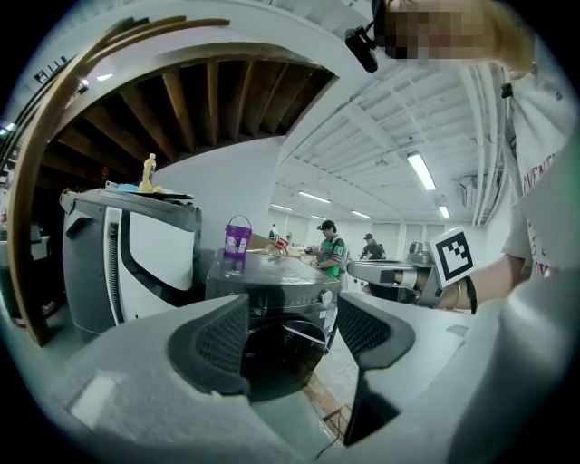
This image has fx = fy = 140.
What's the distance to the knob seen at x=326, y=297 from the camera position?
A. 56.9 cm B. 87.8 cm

A.

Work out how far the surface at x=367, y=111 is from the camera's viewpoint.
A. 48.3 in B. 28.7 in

A.

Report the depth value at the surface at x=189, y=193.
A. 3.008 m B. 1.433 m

B.

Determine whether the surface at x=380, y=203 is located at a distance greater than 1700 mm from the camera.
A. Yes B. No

A.

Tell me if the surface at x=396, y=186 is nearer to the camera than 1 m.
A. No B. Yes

A.

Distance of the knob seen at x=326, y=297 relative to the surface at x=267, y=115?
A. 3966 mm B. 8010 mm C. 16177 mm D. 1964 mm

D.

